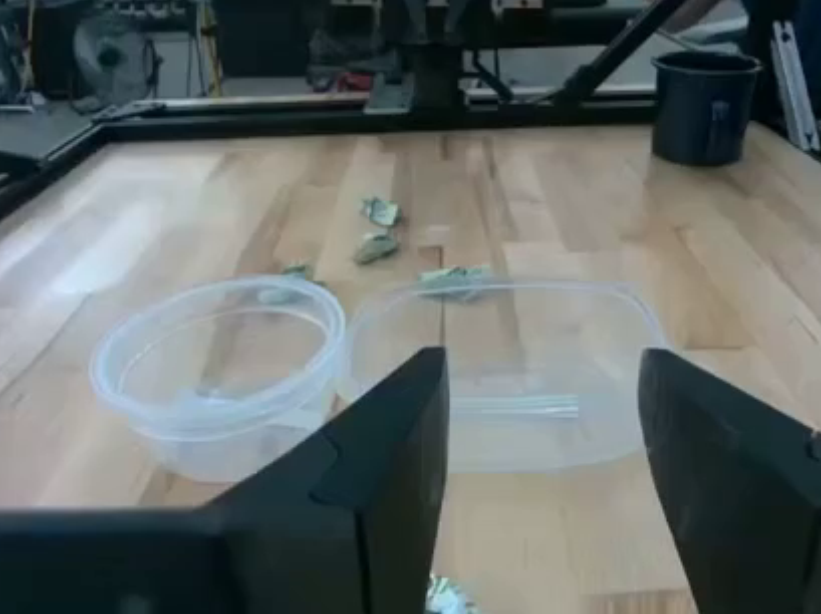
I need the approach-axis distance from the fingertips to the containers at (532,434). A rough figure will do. about 20 cm
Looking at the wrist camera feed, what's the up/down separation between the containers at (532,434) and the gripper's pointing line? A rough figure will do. 15 cm down
